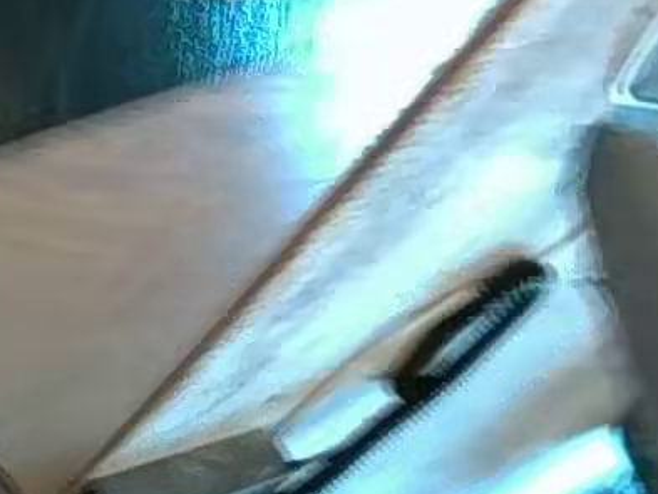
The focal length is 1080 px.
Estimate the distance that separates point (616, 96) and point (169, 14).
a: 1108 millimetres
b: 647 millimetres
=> b
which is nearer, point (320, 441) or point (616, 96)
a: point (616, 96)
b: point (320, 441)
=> a
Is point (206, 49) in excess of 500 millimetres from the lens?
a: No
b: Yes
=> a
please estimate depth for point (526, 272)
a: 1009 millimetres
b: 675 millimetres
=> a
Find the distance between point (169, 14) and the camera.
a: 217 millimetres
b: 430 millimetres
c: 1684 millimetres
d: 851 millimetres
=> a
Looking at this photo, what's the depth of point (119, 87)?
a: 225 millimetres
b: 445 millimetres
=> a
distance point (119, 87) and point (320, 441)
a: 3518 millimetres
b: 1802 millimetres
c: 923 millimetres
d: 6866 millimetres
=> c
